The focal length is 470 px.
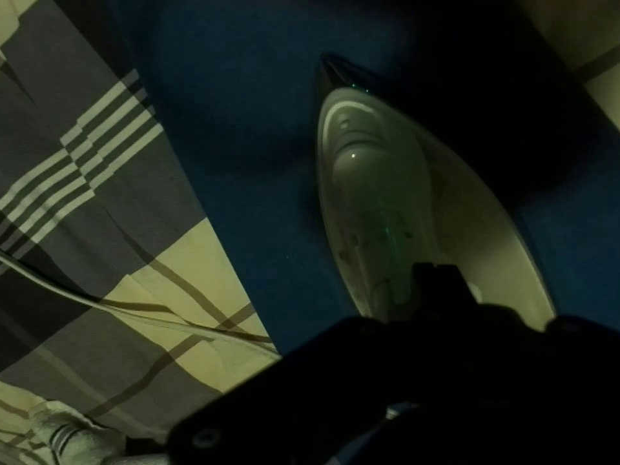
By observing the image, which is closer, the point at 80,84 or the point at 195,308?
the point at 80,84

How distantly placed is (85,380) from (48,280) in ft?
0.345

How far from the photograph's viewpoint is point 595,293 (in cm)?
30.1

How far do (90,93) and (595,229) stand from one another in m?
0.327

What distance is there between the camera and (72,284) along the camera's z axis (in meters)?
0.384

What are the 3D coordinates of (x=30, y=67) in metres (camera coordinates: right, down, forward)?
(-0.172, -0.102, 0.311)

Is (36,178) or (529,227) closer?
(529,227)

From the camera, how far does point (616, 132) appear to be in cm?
26.5

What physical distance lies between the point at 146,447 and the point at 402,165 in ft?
1.333

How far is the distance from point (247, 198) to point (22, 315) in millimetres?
225

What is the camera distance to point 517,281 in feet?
0.863

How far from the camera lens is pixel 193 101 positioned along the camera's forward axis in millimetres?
292

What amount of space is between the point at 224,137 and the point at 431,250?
0.524ft

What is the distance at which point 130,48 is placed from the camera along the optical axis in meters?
0.286

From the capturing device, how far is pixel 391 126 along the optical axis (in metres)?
0.229

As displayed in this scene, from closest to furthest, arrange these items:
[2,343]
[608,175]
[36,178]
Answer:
[608,175] < [36,178] < [2,343]

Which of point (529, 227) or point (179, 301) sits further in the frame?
point (179, 301)

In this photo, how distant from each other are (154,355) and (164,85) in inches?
9.22

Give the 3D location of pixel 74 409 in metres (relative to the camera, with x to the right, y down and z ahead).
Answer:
(-0.215, 0.163, 0.457)

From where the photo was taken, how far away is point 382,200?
204 mm

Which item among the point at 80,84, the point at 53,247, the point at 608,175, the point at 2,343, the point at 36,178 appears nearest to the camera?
the point at 608,175

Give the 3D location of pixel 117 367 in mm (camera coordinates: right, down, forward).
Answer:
(-164, 117, 424)

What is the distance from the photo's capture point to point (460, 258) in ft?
0.847
